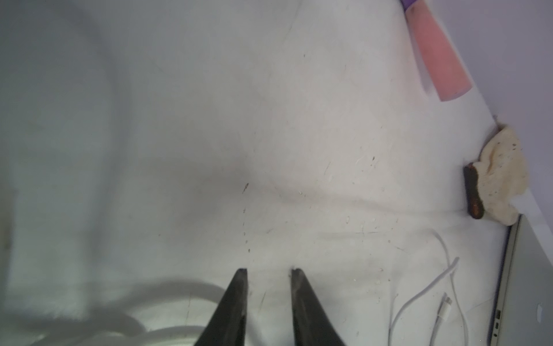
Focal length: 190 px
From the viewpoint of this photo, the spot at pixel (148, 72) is 4.3 inches away.
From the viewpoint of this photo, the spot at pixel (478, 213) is 10.2 inches away.
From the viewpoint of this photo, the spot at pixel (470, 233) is 10.6 inches away.
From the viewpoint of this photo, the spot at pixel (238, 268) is 5.0 inches away.
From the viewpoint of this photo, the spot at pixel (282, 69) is 5.7 inches away.
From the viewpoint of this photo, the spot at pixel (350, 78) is 7.0 inches away.
